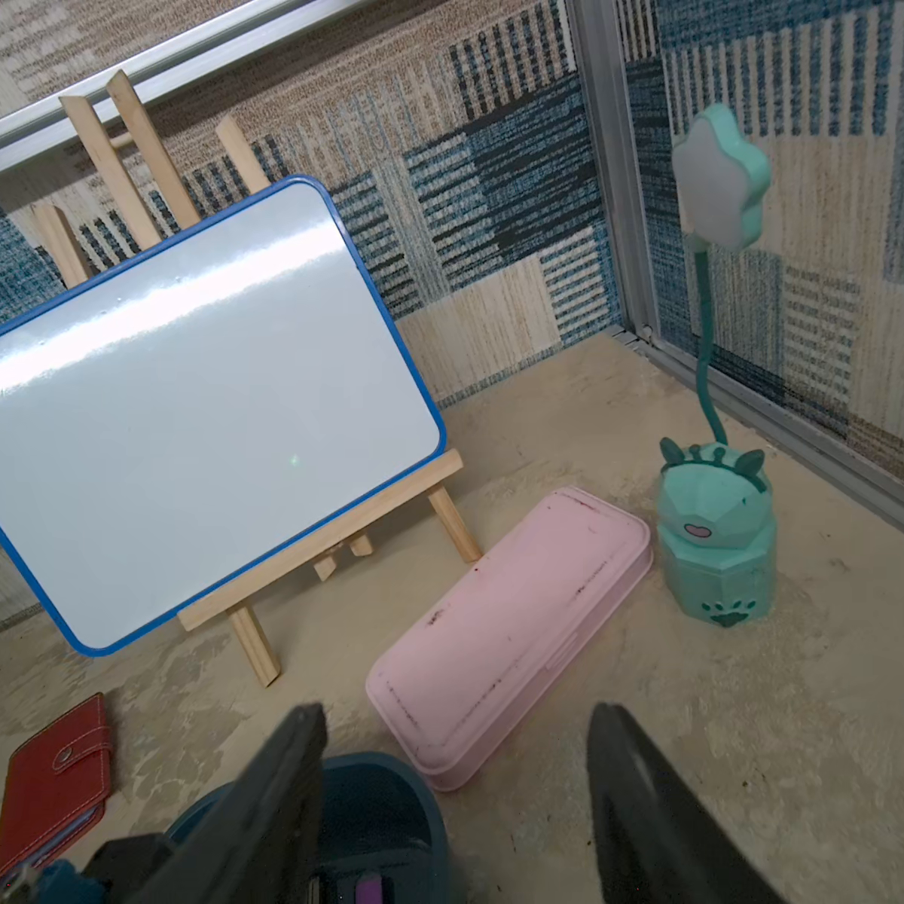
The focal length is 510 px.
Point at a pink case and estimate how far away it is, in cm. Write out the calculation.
Position in the image: (456, 682)
Edge pixels: (401, 745), (611, 505)
Size in the image = sqrt((611 - 401)^2 + (745 - 505)^2) = 319 px
Physical size ≈ 19.9 cm
Distance from the camera = focal length * physical size / size in the image = 510 * 19.9 / 319 = 31.8 cm
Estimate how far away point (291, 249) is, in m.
0.353
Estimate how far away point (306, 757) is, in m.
0.086
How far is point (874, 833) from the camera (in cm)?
21.8
